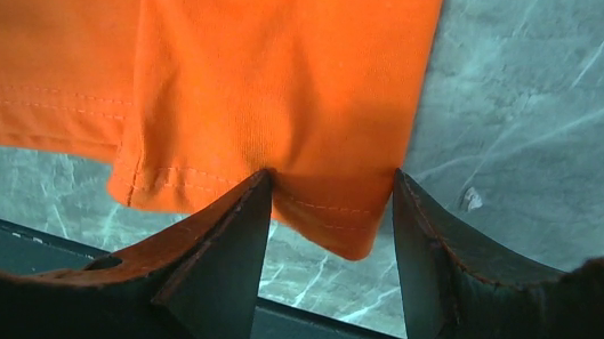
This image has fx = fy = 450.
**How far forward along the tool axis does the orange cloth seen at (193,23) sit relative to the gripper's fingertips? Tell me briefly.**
Estimated 3.0 centimeters.

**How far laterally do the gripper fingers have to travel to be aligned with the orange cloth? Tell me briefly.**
About 4.1 centimeters to the left, I think.

